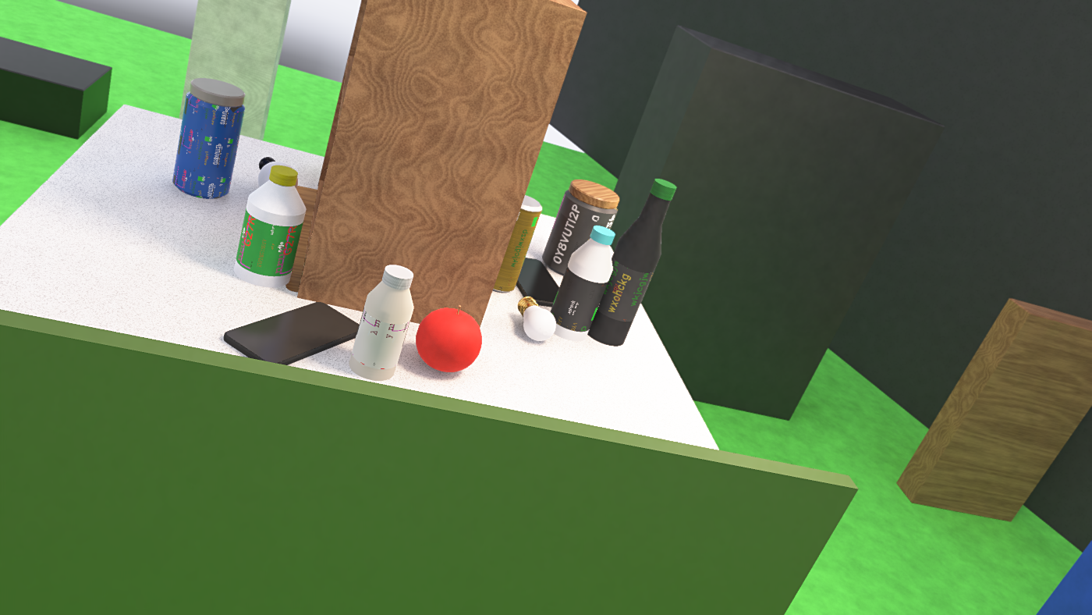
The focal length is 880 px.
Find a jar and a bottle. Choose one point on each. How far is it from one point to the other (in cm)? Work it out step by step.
Jar: at (578, 221), depth ≈ 133.6 cm
Bottle: at (583, 286), depth ≈ 114.8 cm
Gap in the image plane ≈ 10.3 cm
Depth gap = 133.6 - 114.8 = 18.8 cm
Straight-line distance = sqrt(gap in the image plane^2 + depth gap^2) = sqrt(10.3^2 + 18.8^2) = 21.4 cm
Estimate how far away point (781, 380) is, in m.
3.207
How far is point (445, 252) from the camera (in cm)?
104.5
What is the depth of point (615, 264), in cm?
117.3
